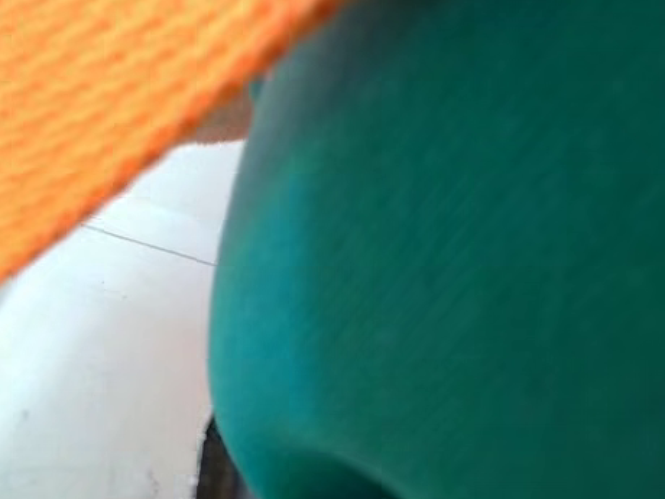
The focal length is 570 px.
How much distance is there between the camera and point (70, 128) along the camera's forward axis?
47 millimetres

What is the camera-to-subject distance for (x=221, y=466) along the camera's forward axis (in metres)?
0.07

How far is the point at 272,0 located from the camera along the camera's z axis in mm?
44

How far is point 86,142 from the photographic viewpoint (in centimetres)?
4.7

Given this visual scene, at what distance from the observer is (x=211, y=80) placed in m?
0.05

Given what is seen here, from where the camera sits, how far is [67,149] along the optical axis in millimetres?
47

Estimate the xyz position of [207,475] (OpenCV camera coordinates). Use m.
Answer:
(-0.015, 0.027, 0.067)

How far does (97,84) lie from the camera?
0.05 metres

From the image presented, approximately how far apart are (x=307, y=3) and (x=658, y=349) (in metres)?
0.04

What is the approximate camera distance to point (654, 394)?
4.9 centimetres

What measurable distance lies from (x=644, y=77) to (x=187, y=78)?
1.36 inches

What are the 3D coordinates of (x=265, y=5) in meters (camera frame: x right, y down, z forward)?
(-0.005, -0.019, 0.044)

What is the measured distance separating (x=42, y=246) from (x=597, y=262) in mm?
48

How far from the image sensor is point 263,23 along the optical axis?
0.04 metres

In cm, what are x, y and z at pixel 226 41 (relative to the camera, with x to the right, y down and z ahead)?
(-0.9, -1.7, 4.5)
